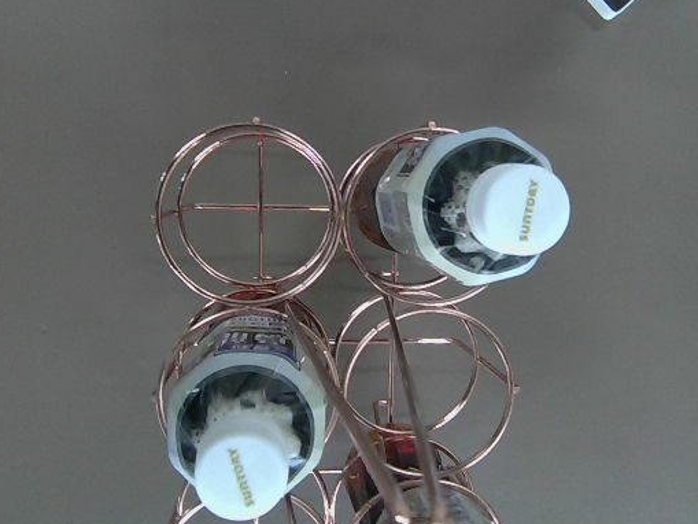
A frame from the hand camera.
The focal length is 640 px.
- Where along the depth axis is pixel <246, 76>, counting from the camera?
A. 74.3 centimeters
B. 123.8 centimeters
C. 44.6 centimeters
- C. 44.6 centimeters
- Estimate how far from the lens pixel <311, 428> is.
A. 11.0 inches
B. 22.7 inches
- A. 11.0 inches
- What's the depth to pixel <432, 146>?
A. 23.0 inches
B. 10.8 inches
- B. 10.8 inches
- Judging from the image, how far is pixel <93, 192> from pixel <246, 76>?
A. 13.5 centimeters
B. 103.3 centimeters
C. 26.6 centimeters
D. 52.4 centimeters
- A. 13.5 centimeters
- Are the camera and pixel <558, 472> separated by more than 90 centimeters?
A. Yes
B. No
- B. No
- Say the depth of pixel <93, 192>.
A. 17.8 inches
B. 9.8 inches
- A. 17.8 inches
